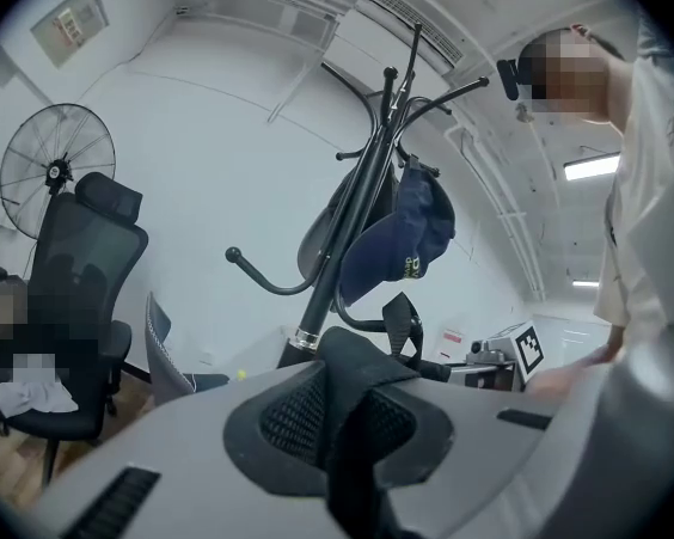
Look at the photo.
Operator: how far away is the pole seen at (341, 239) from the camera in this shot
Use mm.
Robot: 254 mm
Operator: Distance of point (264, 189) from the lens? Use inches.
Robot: 41.9 in
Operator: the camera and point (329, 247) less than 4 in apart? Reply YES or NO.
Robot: NO
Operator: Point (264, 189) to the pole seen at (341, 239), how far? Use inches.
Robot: 41.6 in
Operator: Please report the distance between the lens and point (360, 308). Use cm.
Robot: 135.4 cm
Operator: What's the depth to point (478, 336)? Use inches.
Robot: 86.5 in
